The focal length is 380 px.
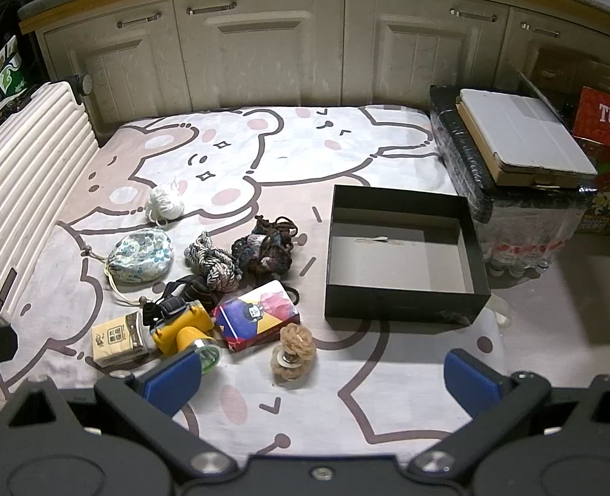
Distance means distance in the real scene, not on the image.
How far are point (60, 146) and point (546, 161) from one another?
89.5 centimetres

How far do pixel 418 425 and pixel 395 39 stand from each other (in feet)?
2.352

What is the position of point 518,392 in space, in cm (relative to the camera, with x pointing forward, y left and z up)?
(7.3, -4.8, -3.3)

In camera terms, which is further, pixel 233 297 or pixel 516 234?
pixel 516 234

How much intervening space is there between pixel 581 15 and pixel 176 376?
3.167ft

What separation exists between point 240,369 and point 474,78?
0.770m

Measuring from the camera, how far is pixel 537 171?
0.493m

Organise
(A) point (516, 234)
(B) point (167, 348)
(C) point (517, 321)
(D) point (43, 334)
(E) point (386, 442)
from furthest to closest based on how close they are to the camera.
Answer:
(C) point (517, 321) → (A) point (516, 234) → (D) point (43, 334) → (B) point (167, 348) → (E) point (386, 442)

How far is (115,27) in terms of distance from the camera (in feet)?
2.196

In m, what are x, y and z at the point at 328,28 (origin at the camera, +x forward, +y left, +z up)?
(0.694, -0.042, 0.455)

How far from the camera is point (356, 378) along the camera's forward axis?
0.422m

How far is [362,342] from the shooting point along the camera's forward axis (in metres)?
0.452

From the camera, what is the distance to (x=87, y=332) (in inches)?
18.48

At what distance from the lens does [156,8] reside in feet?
2.122

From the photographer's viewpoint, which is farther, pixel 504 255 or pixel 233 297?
pixel 504 255

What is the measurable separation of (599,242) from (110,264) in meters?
1.061

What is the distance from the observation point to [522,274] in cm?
68.0

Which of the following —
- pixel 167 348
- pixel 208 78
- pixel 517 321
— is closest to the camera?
pixel 167 348

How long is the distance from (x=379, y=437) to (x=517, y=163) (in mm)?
424

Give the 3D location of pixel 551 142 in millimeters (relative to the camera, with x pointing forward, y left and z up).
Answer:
(534, -417, 185)

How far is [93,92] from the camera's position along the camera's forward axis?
790 millimetres

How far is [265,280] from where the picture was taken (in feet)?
1.679
